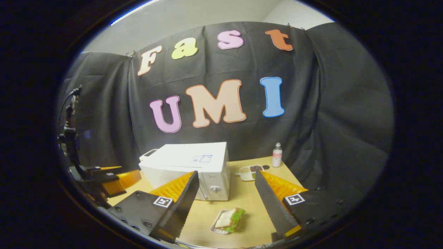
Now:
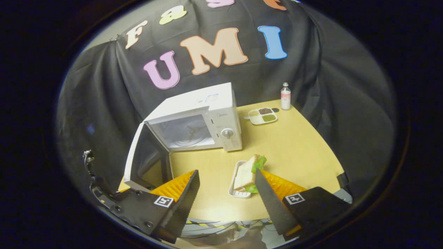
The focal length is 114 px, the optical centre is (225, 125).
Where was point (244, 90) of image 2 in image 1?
[239, 146]
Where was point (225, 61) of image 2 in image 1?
[224, 118]
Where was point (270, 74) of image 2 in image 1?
[266, 131]
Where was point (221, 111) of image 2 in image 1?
[211, 173]
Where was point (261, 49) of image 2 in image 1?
[259, 106]
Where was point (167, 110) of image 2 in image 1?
[165, 160]
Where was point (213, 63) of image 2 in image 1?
[213, 119]
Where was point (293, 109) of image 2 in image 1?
[283, 166]
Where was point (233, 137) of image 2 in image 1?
[220, 192]
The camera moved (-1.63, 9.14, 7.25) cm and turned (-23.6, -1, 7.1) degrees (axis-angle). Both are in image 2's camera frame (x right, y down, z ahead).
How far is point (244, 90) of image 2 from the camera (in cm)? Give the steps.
In image 1: (239, 146)
Lens distortion: too large to triangulate
Depth by eye ≈ 74.6 cm
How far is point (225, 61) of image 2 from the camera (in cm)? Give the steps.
In image 1: (224, 118)
Lens distortion: too large to triangulate
Depth by eye ≈ 60.5 cm
